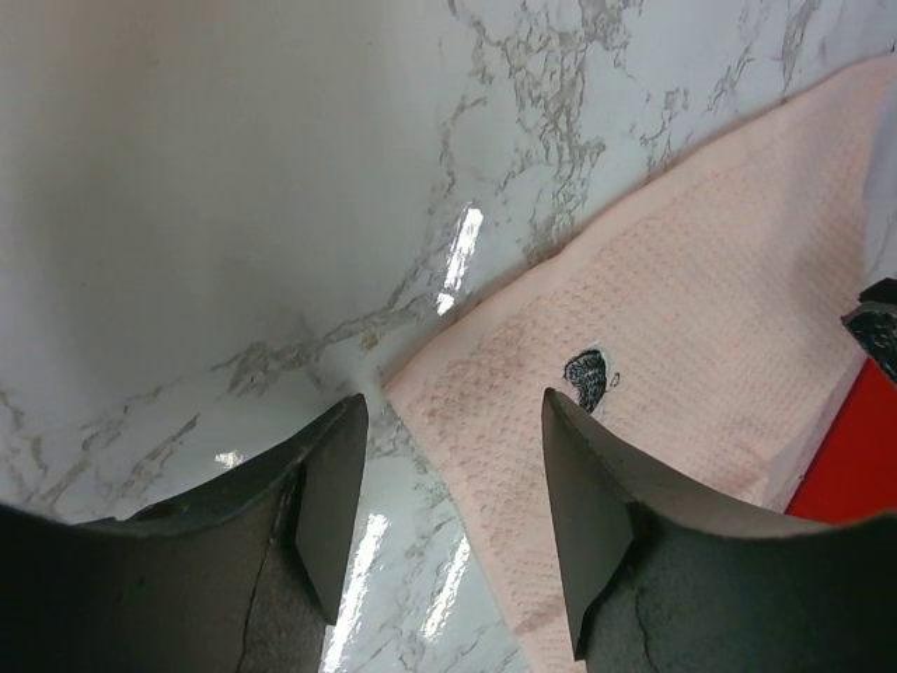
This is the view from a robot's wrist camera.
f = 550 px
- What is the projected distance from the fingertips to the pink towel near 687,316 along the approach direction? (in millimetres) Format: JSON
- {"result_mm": 69}
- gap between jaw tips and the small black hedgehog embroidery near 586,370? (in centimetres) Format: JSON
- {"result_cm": 7.2}
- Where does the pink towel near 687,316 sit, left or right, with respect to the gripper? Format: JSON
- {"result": "right"}
